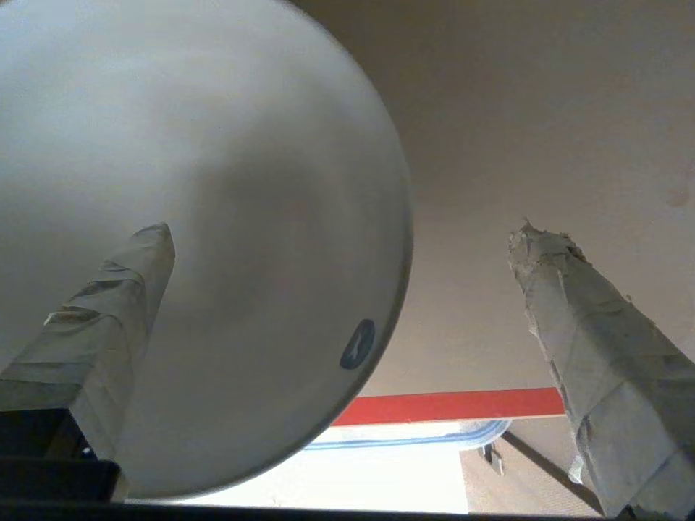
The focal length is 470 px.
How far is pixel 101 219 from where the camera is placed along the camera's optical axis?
13.8 centimetres

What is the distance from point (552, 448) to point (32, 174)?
1.246ft

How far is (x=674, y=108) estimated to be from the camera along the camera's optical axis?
178mm

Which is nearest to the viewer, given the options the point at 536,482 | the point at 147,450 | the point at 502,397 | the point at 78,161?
the point at 147,450

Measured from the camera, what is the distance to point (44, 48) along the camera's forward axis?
112 mm

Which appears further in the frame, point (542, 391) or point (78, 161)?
point (542, 391)

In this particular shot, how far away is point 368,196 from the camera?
0.12 m

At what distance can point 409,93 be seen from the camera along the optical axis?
0.560 feet

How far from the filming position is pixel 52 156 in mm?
126

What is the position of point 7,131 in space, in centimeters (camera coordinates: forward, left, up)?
(11.6, 9.0, 3.4)

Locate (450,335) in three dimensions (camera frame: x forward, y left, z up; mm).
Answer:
(166, -35, -26)

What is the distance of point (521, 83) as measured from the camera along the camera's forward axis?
0.572 feet

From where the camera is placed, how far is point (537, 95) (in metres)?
0.17

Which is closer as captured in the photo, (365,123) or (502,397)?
(365,123)

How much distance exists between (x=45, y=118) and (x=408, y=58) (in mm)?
121

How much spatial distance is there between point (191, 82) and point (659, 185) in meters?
0.16

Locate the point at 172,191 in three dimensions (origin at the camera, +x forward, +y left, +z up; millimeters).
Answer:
(144, 56, 22)

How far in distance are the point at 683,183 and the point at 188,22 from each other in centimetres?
17.4

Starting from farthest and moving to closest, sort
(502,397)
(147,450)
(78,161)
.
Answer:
(502,397), (78,161), (147,450)

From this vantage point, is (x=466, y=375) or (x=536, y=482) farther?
(x=536, y=482)

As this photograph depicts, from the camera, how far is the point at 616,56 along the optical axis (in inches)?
7.00

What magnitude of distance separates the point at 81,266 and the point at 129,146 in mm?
39

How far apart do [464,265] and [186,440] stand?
0.352 feet
